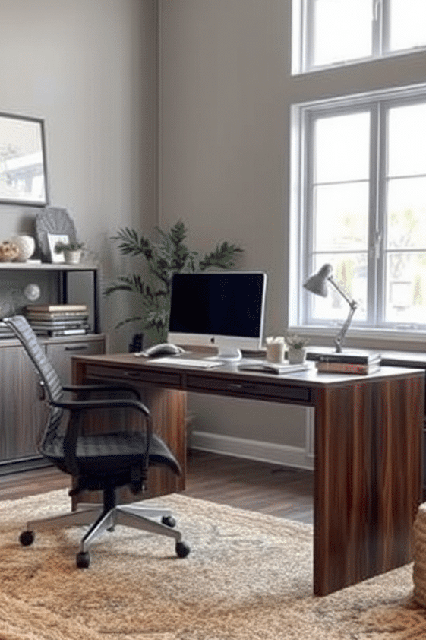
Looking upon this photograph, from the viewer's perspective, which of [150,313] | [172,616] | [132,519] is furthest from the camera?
[150,313]

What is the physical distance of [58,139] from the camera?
587cm

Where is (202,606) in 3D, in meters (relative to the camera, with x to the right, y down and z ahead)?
(-0.04, 0.97, 3.05)

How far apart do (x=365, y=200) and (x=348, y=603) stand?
9.67ft

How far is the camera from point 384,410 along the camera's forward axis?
339cm

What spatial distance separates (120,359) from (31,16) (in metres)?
2.76

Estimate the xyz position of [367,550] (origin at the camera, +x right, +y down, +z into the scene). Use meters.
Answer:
(0.56, 0.84, 3.31)

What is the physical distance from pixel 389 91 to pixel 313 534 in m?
2.77

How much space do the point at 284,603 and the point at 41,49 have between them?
3992 mm

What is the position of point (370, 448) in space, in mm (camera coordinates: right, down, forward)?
(569, 465, 3325)

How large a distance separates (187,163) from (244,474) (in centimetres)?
225

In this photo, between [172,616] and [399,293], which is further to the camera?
[399,293]

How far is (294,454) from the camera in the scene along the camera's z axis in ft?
18.5

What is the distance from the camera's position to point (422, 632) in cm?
286

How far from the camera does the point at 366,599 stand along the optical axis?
316 centimetres

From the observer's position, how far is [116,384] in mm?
3918

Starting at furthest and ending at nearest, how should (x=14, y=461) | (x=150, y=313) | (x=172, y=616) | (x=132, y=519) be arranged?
(x=150, y=313) → (x=14, y=461) → (x=132, y=519) → (x=172, y=616)

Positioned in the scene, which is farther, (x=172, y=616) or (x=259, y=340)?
(x=259, y=340)

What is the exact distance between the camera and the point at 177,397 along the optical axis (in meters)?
4.38

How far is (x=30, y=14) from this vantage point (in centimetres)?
568

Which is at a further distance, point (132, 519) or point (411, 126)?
point (411, 126)

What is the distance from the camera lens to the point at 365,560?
3.31 metres

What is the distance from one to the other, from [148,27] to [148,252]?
5.30 feet
